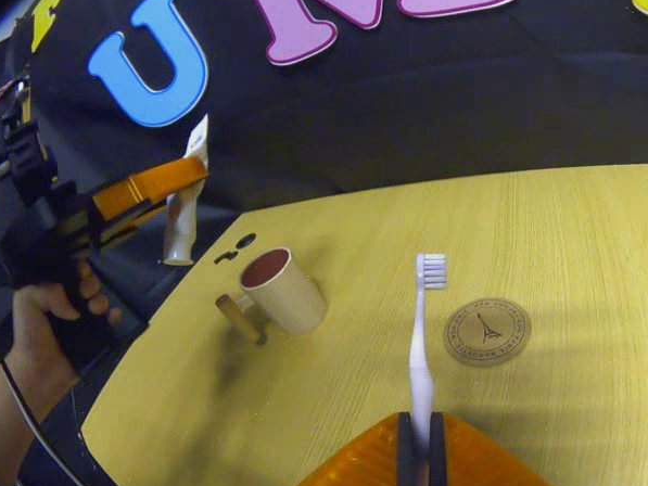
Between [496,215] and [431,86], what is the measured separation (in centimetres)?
23.6

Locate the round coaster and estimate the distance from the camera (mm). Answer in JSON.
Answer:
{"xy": [486, 331], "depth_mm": 303}

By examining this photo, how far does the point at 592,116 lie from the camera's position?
0.361 metres

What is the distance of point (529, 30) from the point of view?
311 millimetres

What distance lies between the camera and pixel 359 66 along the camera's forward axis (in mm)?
454

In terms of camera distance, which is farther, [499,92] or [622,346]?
[499,92]

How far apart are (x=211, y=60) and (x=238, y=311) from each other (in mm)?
462

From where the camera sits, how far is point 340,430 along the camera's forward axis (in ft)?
0.942

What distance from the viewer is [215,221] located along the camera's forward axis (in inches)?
35.77

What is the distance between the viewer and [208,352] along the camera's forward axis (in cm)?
49.3

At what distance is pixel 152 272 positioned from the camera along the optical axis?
100.0cm

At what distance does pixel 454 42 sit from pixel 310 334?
472 millimetres

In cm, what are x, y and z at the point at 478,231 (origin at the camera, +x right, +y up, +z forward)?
(20.6, 2.0, 43.8)

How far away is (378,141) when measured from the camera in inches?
22.33

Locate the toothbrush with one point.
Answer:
(421, 343)

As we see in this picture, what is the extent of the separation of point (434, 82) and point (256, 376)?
507mm

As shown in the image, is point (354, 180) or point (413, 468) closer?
point (413, 468)

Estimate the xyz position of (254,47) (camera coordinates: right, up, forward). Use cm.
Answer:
(-13.0, 34.6, 46.4)

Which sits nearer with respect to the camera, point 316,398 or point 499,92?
point 316,398

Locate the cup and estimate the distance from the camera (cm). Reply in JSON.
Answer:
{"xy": [283, 293], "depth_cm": 39.8}
